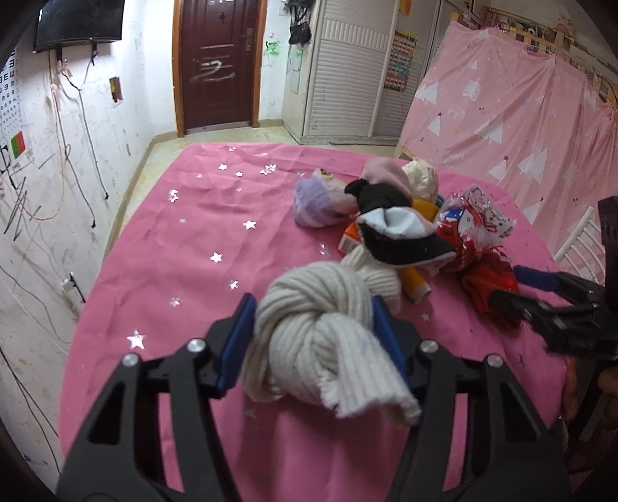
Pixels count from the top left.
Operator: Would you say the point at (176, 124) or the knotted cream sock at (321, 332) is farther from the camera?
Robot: The farther one is the point at (176, 124).
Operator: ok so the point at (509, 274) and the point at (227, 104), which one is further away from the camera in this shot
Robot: The point at (227, 104) is further away.
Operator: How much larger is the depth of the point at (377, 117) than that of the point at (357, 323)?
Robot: Around 2096 mm deeper.
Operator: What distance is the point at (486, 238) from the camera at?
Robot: Around 150 mm.
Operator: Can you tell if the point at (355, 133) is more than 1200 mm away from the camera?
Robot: yes
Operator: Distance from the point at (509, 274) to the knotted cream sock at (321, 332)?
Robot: It's about 195 mm.
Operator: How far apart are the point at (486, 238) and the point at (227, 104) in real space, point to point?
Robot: Looks like 2652 mm.
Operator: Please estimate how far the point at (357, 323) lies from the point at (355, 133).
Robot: It comes to 2480 mm.
